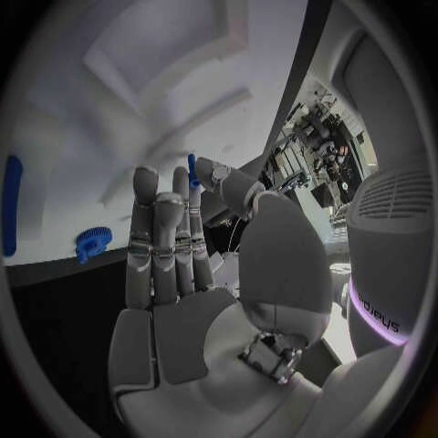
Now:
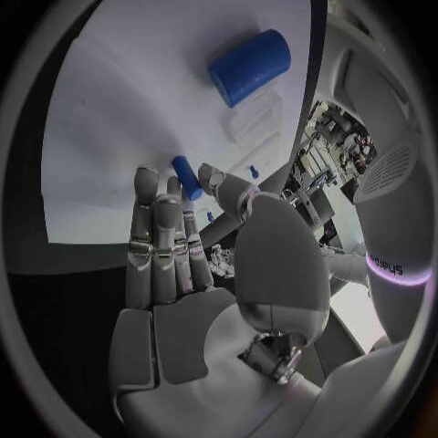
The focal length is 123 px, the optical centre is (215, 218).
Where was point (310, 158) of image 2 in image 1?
[284, 158]
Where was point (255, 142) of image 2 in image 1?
[194, 102]
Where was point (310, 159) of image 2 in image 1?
[284, 159]
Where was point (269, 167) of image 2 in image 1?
[232, 158]
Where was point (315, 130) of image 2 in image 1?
[292, 132]
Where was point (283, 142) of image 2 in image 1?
[256, 119]
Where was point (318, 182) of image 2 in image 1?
[290, 182]
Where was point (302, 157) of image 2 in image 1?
[277, 156]
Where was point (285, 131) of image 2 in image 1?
[261, 97]
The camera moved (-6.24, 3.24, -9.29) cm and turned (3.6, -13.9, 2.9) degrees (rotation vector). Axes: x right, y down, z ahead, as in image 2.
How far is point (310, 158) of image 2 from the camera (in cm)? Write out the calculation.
Same point in image 1: (284, 158)
Lens distortion: too large to triangulate
Depth ≈ 220.3 cm
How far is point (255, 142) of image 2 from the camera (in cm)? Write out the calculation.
Same point in image 1: (194, 102)
Lens distortion: too large to triangulate
Depth ≈ 17.2 cm
